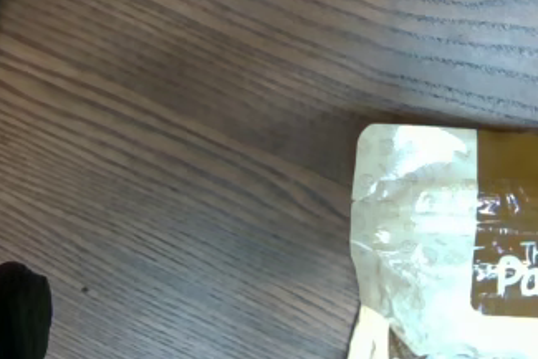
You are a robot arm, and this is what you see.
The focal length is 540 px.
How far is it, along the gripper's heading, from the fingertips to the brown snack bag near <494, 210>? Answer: ~8.2 cm
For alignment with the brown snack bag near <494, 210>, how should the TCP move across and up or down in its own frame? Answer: Right 7.1 cm / down 4.4 cm
